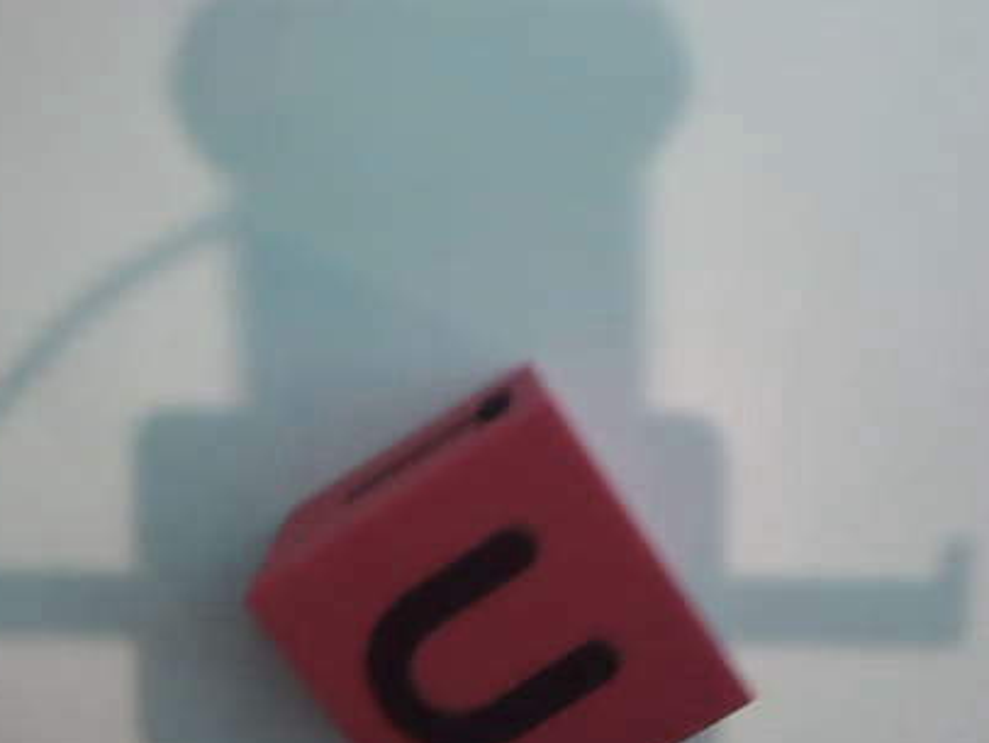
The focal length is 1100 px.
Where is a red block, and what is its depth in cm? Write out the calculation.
Location: (466, 598)
Opposite edges: (339, 726), (635, 529)
Size in the image = sqrt((635 - 339)**2 + (726 - 529)**2) = 356 px
True size ~ 4.9 cm
Distance = focal length * true size / size in the image = 1100 * 4.9 / 356 = 15.1 cm
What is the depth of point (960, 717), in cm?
20.4
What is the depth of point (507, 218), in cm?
19.6
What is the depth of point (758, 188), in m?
0.194
